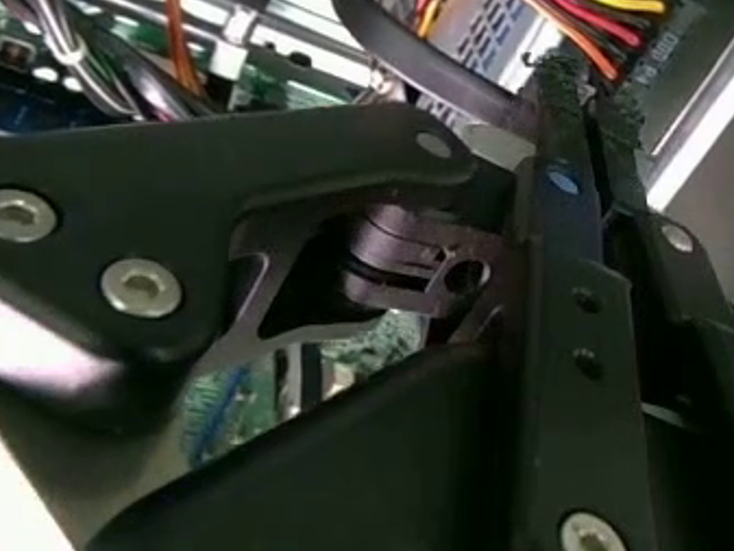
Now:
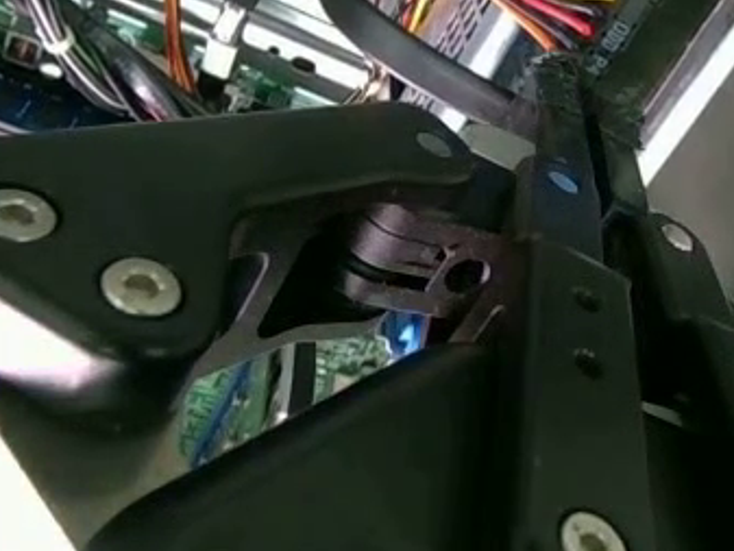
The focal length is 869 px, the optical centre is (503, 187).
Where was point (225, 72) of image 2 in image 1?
[234, 74]
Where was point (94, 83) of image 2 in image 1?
[105, 91]
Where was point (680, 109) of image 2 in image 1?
[715, 113]
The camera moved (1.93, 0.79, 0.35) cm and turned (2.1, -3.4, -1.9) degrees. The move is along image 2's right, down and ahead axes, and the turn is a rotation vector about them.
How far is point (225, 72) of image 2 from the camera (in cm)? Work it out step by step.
Same point in image 1: (234, 74)
Lens distortion: small
With the camera's turn undone = (234, 74) rotated by (-2.1, 3.4, 1.9) degrees = (294, 100)
Parallax in x = 294 - 225 = 69 px
Pixels from centre = 294 - 503 = -209 px
Depth = (focal length * move right - pixels from centre * move ahead) / parallax = (869 * 1.93 - (-209) * 0.35) / 69 = (1677.17 - (-73.15)) / 69 = 1750.32 / 69 = 25.4 cm
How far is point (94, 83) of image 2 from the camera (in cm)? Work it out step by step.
Same point in image 1: (105, 91)
Lens distortion: small
With the camera's turn undone = (105, 91) rotated by (-2.1, 3.4, 1.9) degrees = (170, 113)
Parallax in x = 170 - 94 = 76 px
Pixels from centre = 170 - 503 = -333 px
Depth = (focal length * move right - pixels from centre * move ahead) / parallax = (869 * 1.93 - (-333) * 0.35) / 76 = (1677.17 - (-116.55)) / 76 = 1793.72 / 76 = 23.6 cm
